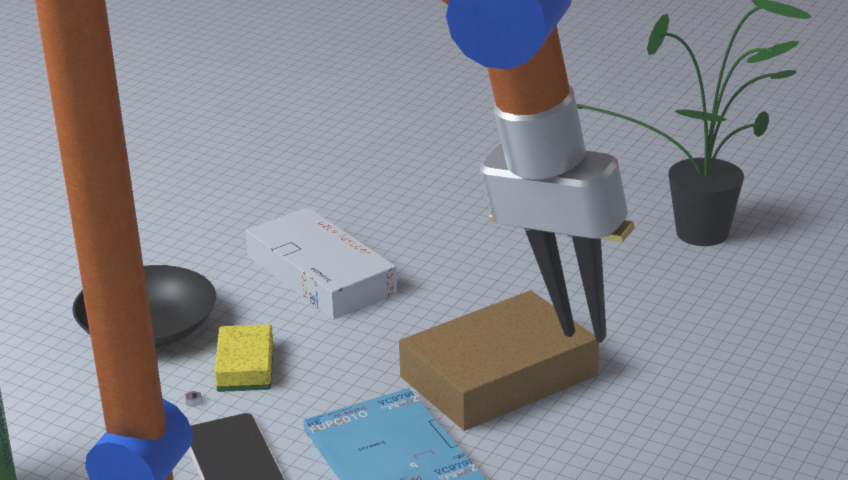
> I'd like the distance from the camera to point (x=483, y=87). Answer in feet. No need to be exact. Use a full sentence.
Measured from the camera, point (x=483, y=87) is 8 feet away.
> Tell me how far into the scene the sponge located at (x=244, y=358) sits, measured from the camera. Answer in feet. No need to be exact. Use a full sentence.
The distance from the camera to the sponge located at (x=244, y=358) is 6 feet.
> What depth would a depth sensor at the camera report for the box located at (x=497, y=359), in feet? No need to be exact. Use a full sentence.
The camera is separated from the box located at (x=497, y=359) by 6 feet.
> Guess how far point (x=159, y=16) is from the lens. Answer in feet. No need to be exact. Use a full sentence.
The distance between the lens and point (x=159, y=16) is 9 feet.
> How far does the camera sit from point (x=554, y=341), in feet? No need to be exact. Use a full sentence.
The depth of point (x=554, y=341) is 6 feet.
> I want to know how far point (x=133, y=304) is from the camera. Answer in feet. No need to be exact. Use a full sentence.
From the lens, point (x=133, y=304) is about 4 feet away.
